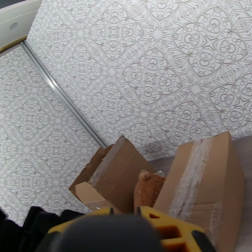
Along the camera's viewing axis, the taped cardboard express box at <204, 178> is 269 millimeters out.
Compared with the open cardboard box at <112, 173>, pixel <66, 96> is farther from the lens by 396 millimeters.
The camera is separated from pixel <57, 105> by 855 millimeters.
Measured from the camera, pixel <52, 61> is 789 millimeters away.
